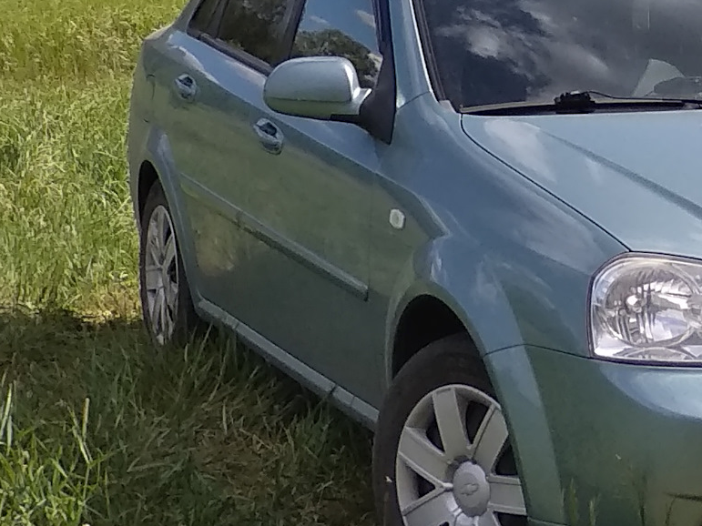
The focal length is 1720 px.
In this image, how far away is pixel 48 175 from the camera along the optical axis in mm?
8112

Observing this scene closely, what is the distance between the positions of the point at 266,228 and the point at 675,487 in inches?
74.1

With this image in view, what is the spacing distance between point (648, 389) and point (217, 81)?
7.94 ft

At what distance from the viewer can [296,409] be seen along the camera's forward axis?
16.5ft

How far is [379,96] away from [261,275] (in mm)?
863

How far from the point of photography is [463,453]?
3496mm

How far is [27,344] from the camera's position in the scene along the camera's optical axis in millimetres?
5788

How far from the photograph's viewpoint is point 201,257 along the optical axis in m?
5.22

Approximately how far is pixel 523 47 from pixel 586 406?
1276mm

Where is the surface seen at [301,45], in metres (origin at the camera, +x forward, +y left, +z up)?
(4.69, 0.13, 0.59)

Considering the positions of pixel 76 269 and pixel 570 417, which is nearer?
pixel 570 417

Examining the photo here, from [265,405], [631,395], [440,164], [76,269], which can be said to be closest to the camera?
[631,395]

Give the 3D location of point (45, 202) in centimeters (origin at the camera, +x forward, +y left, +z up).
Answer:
(767, 134, 27)

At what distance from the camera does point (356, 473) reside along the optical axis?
4.52m

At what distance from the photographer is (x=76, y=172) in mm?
8269

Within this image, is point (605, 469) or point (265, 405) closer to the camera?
point (605, 469)

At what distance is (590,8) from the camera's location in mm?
4226

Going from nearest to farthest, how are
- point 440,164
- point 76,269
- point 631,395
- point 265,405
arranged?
1. point 631,395
2. point 440,164
3. point 265,405
4. point 76,269

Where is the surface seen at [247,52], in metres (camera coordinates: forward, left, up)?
(5.07, 0.30, 0.62)

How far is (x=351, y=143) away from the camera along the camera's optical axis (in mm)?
4097

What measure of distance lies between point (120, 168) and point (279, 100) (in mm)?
4480

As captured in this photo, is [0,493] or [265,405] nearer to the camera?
[0,493]

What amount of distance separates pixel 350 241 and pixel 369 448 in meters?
0.85
